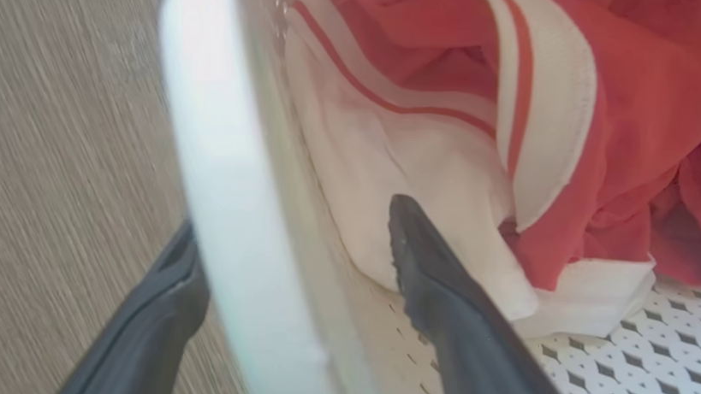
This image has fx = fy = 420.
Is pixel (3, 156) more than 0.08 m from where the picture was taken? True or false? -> True.
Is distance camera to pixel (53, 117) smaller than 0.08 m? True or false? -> False.
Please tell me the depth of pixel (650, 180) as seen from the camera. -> I'd say 0.17 m.
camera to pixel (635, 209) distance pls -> Around 0.18 m.
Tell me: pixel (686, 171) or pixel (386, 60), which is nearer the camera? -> Pixel (386, 60), I think.
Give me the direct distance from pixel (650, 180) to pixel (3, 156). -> Around 0.28 m, point to point.
